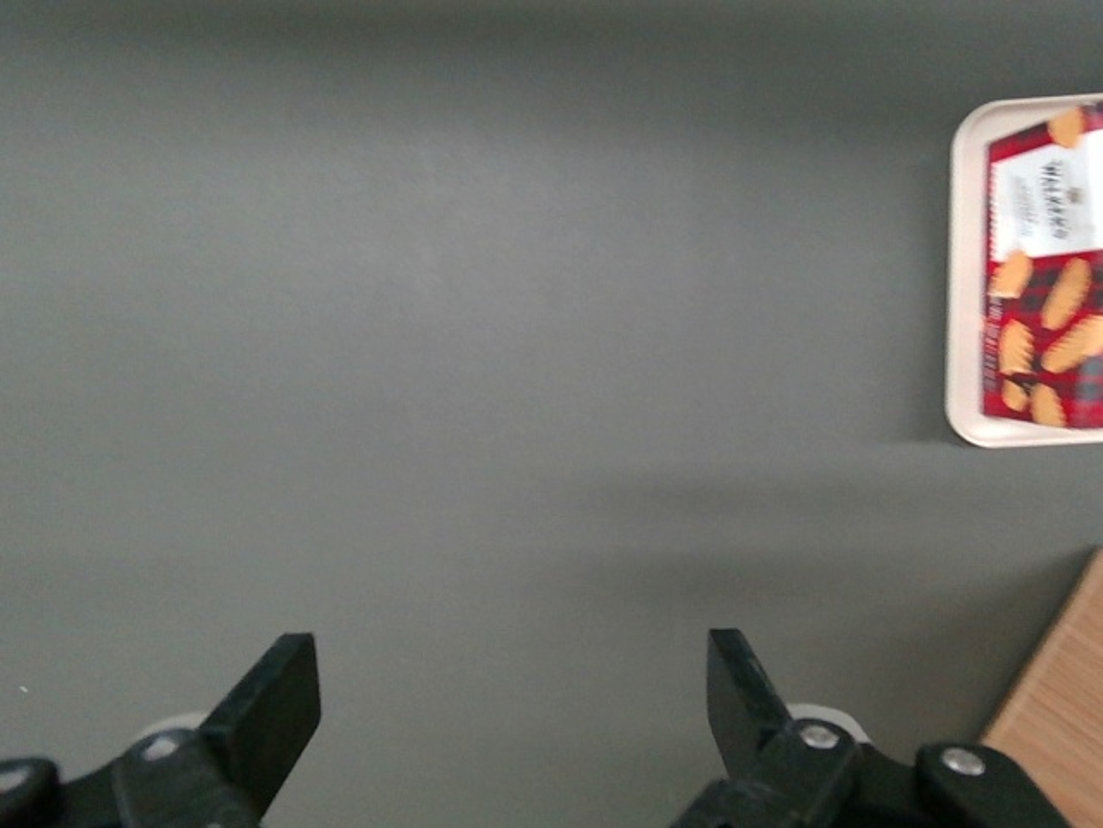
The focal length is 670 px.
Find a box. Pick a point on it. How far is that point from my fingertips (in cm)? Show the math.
Where the fingertips would meet: at (506, 637), depth ~ 16.3 cm
Box: at (1043, 297), depth ~ 47.4 cm
Ahead = object depth - fingertip depth = 47.4 - 16.3 = 31.1 cm
Right of the fingertips ~ 36.0 cm
Down from the fingertips ~ -14.2 cm
Distance = sqrt(ahead**2 + right**2 + down**2) = sqrt(31.1**2 + 36.0**2 + (-14.2)**2) = 49.6 cm
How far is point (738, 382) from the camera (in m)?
0.55
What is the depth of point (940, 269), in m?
0.53
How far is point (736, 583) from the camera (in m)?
0.57
